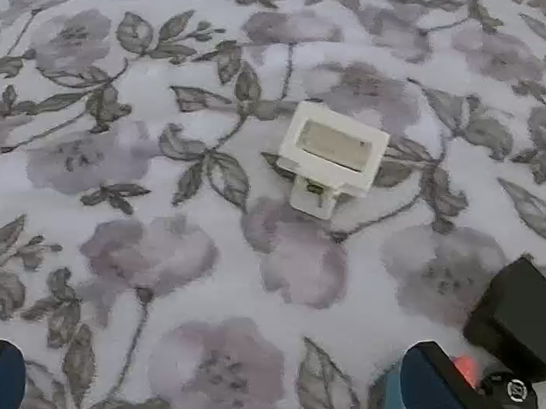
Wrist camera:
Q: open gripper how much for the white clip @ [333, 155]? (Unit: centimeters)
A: 5.0 cm
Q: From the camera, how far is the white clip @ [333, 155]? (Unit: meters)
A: 0.233 m
